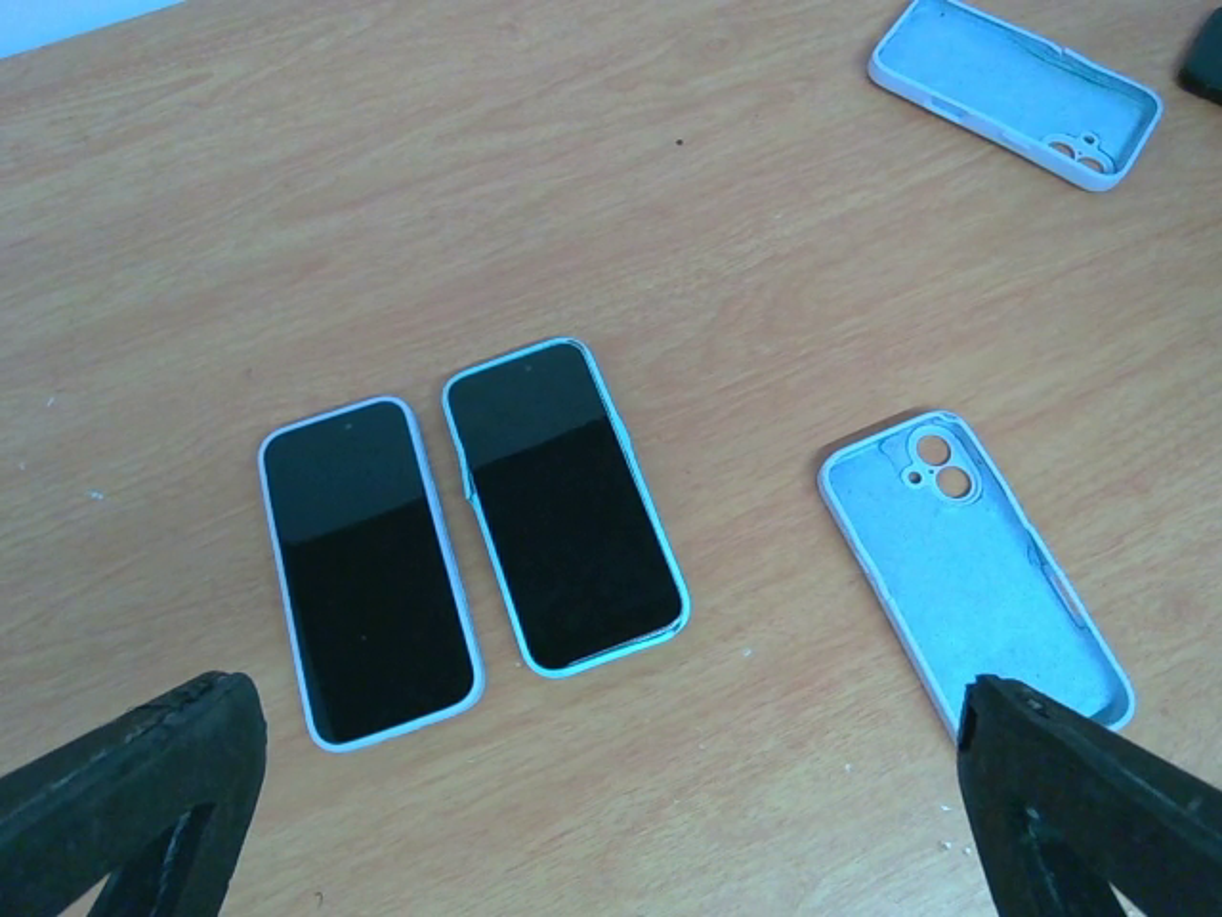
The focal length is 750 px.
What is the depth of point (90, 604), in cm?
34.0
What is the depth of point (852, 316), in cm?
38.0
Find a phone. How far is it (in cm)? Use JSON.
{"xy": [388, 663], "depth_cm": 31.6}
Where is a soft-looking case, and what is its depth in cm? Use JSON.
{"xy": [1020, 90], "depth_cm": 42.3}
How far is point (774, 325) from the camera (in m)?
0.38
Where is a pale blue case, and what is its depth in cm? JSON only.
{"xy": [974, 591], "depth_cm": 33.1}
